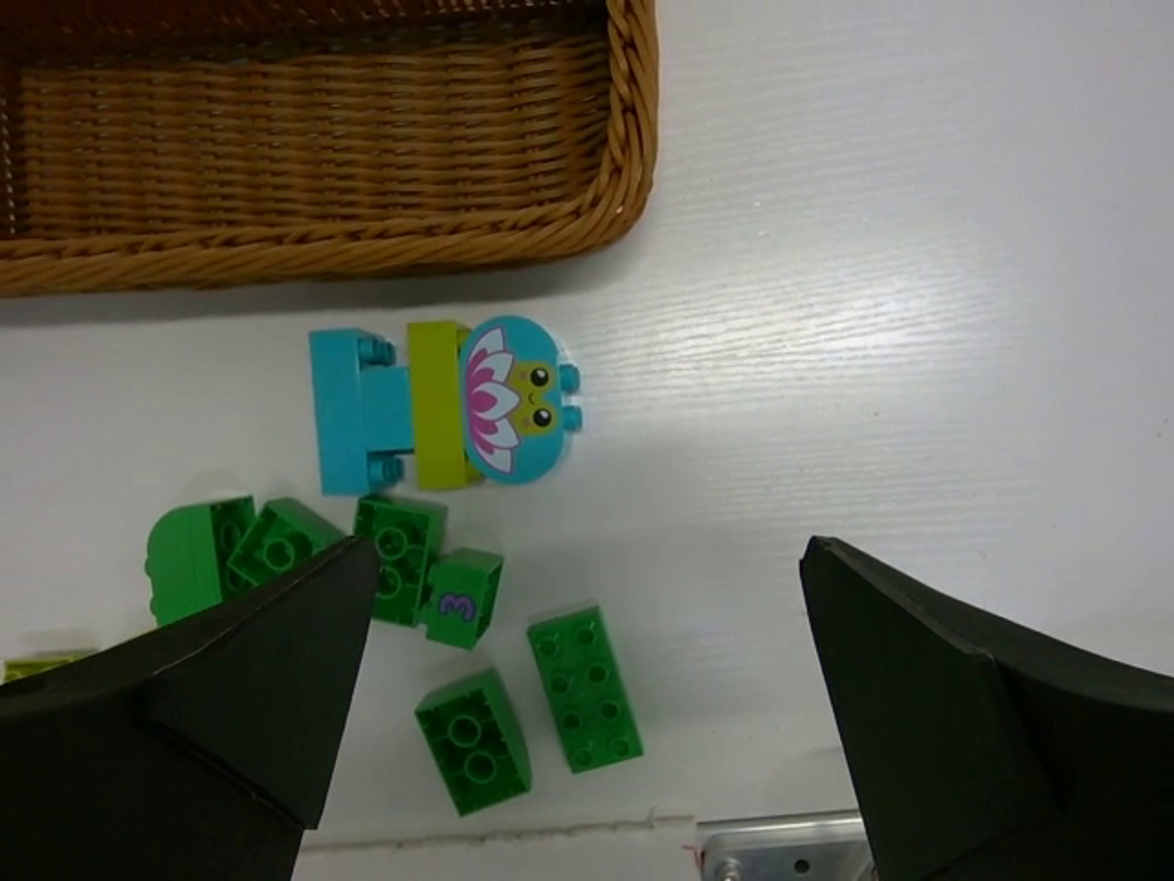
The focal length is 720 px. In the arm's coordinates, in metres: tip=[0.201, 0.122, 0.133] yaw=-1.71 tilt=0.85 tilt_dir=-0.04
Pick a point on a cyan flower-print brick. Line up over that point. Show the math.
Cyan flower-print brick: at (521, 399)
Going straight down, the gripper lands at: (632, 497)
Gap right in the image ≈ -0.038 m
Gap up in the image ≈ 0.039 m
Image right, in the arm's axes = (cos(yaw), sin(yaw)) = (cos(-1.71), sin(-1.71)) = (-0.139, -0.990)
Image up, in the arm's axes = (-sin(yaw), cos(yaw)) = (0.990, -0.139)
Move = gap right · image right + gap up · image up = -0.038 · (-0.139, -0.990) + 0.039 · (0.990, -0.139) = (0.044, 0.032) m
New position = tip + move = (0.201, 0.122) + (0.044, 0.032) = (0.245, 0.154) m
Distance to move = √(0.044² + 0.032²) = 0.054 m
Already lined up (within 0.02 m)? 0.054 ≥ 0.02, so no
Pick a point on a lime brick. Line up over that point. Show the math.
Lime brick: at (435, 404)
Going straight down, the gripper lands at: (632, 497)
Gap right in the image ≈ -0.071 m
Gap up in the image ≈ 0.037 m
Image right, in the arm's axes = (cos(yaw), sin(yaw)) = (cos(-1.71), sin(-1.71)) = (-0.139, -0.990)
Image up, in the arm's axes = (-sin(yaw), cos(yaw)) = (0.990, -0.139)
Move = gap right · image right + gap up · image up = -0.071 · (-0.139, -0.990) + 0.037 · (0.990, -0.139) = (0.046, 0.065) m
New position = tip + move = (0.201, 0.122) + (0.046, 0.065) = (0.247, 0.187) m
Distance to move = √(0.046² + 0.065²) = 0.080 m
Already lined up (within 0.02 m)? 0.080 ≥ 0.02, so no
